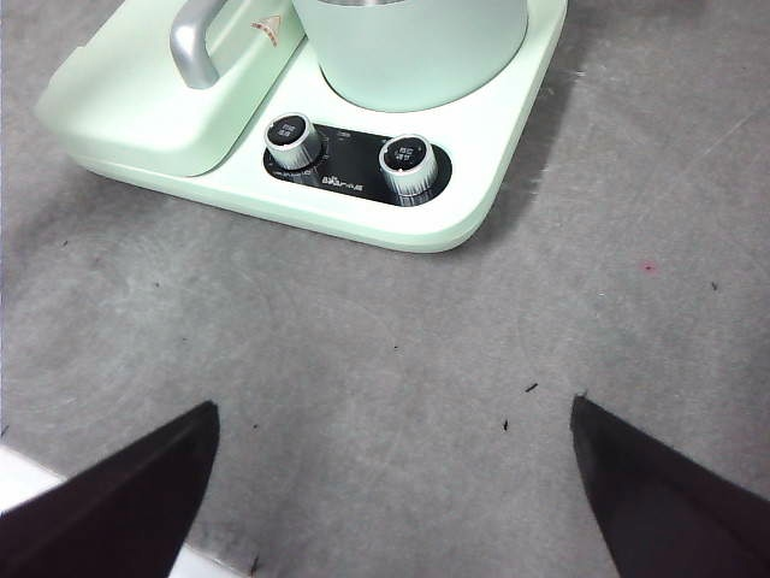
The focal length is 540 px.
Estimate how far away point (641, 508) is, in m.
0.093
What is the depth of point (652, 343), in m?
0.316
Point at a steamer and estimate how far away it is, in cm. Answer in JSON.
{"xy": [409, 49], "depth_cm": 32.6}
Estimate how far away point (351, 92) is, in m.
0.375
